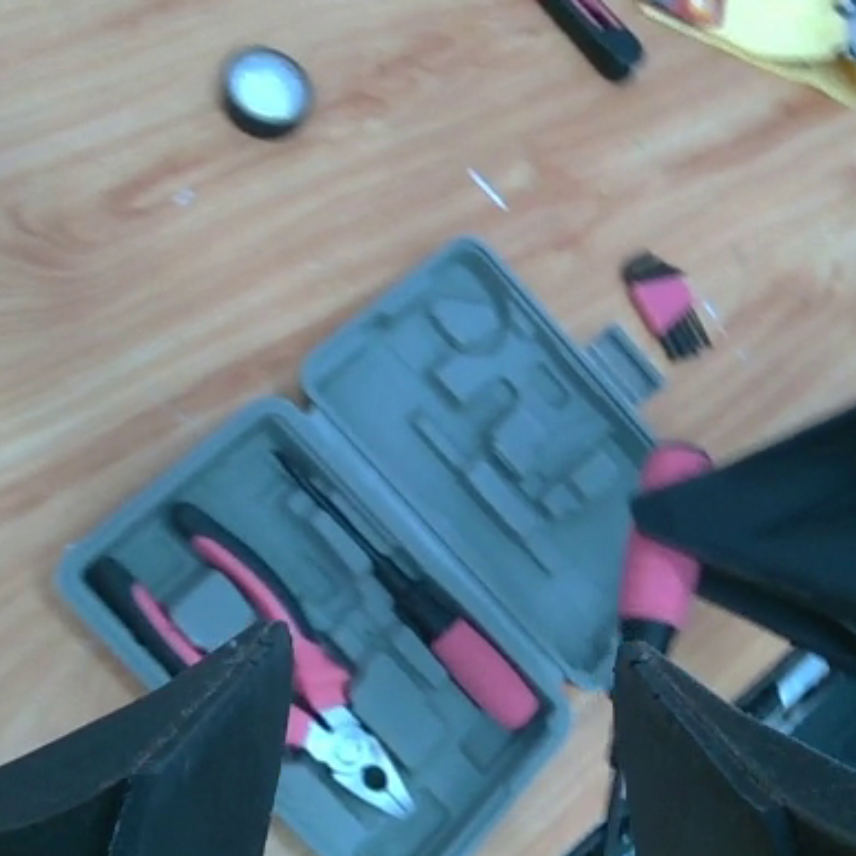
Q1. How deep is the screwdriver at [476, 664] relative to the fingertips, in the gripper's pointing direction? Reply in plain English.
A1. 11.9cm ahead.

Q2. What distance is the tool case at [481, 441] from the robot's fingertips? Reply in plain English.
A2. 27.7cm, roughly.

